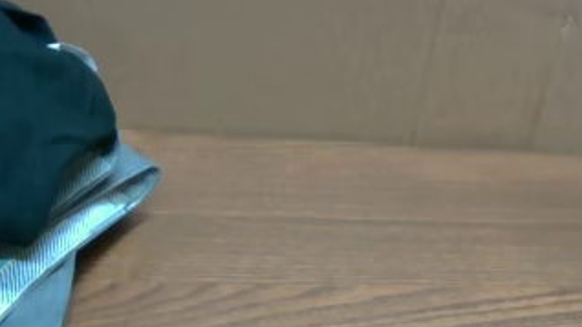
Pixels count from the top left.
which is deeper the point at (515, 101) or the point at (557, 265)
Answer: the point at (515, 101)
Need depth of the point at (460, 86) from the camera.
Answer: about 639 mm
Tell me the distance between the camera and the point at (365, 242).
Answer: about 464 mm
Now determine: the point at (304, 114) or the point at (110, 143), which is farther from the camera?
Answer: the point at (304, 114)
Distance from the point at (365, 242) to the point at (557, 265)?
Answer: about 155 mm
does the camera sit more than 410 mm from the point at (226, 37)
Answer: yep
